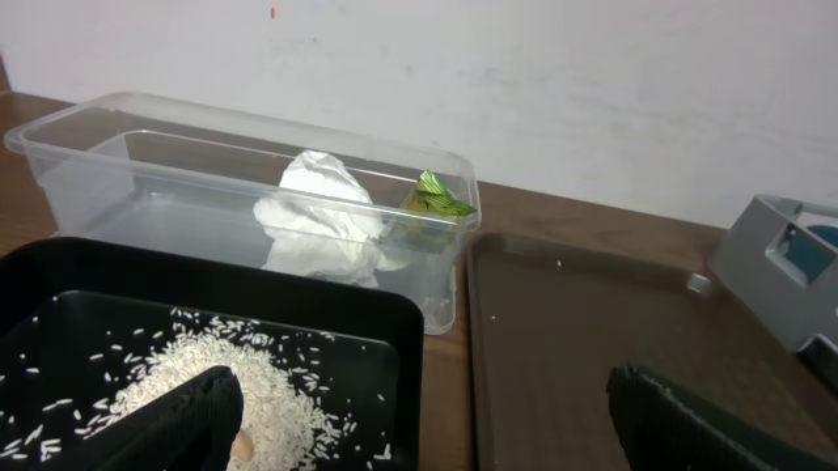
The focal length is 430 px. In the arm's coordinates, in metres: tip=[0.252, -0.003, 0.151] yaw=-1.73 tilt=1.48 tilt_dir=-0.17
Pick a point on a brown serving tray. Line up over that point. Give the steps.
Brown serving tray: at (580, 312)
Going straight down, the gripper lands: below the picture
Offset right in the picture ≈ 0.189 m
Offset up in the picture ≈ 0.245 m
Picture right, in the arm's axes = (cos(yaw), sin(yaw)) = (cos(-1.73), sin(-1.73)) = (-0.159, -0.987)
Picture up, in the arm's axes = (-sin(yaw), cos(yaw)) = (0.987, -0.159)
Move = offset right * picture right + offset up * picture up = 0.189 * (-0.159, -0.987) + 0.245 * (0.987, -0.159) = (0.212, -0.225) m
Target = tip + move = (0.252, -0.003) + (0.212, -0.225) = (0.464, -0.228) m
Length of the move = sqrt(0.212^2 + (-0.225)^2) = 0.309 m
Lined up already (within 0.02 m)? 0.309 >= 0.02, so no
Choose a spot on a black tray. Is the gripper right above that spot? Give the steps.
Black tray: at (97, 287)
Going straight down, the gripper lands: below the picture
Offset right in the picture ≈ -0.208 m
Offset up in the picture ≈ 0.178 m
Picture right, in the arm's axes = (cos(yaw), sin(yaw)) = (cos(-1.73), sin(-1.73)) = (-0.159, -0.987)
Picture up, in the arm's axes = (-sin(yaw), cos(yaw)) = (0.987, -0.159)
Move = offset right * picture right + offset up * picture up = -0.208 * (-0.159, -0.987) + 0.178 * (0.987, -0.159) = (0.209, 0.177) m
Target = tip + move = (0.252, -0.003) + (0.209, 0.177) = (0.461, 0.174) m
Length of the move = sqrt(0.209^2 + 0.177^2) = 0.274 m
Lined up (within 0.02 m)? 0.274 >= 0.02, so no
